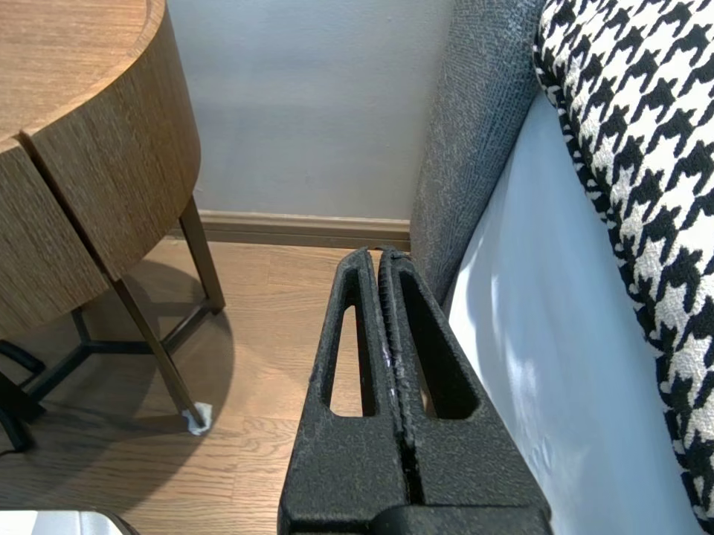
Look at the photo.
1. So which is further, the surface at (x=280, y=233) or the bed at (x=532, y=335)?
That's the surface at (x=280, y=233).
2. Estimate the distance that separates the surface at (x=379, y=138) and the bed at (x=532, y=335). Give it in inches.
The distance is about 19.5 in.
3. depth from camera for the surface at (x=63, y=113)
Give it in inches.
Maybe 10.5 in.
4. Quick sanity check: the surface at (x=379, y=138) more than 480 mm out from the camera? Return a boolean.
true
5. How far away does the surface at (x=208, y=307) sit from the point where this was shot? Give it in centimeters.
About 96.9 cm from the camera.
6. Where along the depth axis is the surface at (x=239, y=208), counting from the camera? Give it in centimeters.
Estimated at 91.3 cm.
